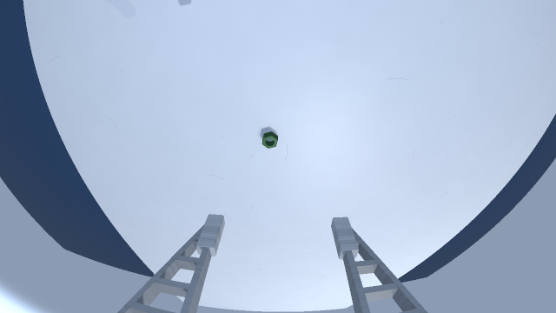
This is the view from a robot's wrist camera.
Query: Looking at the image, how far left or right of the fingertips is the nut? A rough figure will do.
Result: left 11mm
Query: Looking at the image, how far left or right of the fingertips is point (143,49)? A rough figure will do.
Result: left 133mm
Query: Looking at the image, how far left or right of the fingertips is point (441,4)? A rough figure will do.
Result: right 157mm
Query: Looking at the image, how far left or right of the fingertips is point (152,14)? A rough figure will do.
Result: left 115mm
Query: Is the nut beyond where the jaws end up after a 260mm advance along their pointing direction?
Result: no
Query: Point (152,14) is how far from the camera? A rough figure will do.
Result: 159mm
